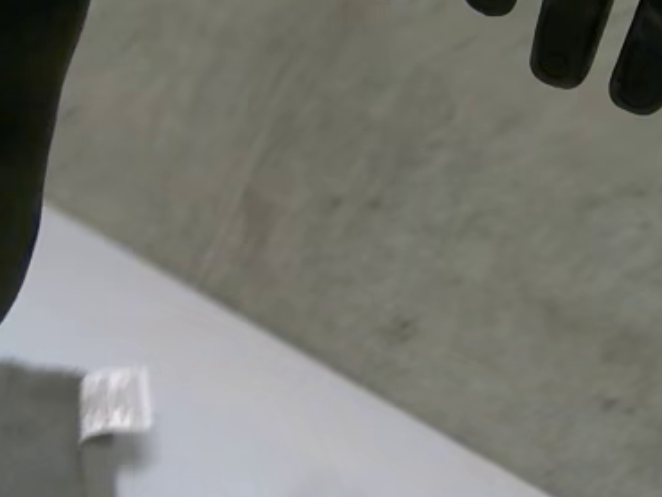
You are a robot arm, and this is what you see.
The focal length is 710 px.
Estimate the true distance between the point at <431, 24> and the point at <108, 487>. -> 46.4 centimeters.
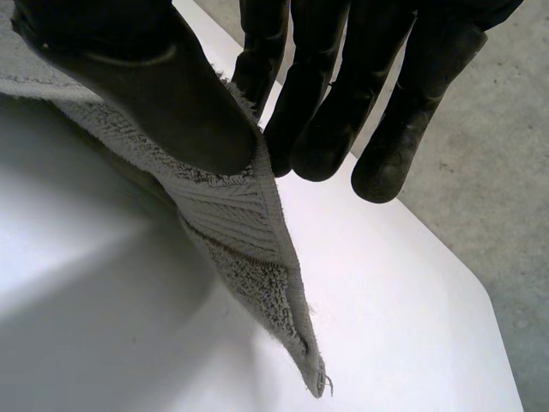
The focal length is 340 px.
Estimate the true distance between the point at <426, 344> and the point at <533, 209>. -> 42.8 centimeters.
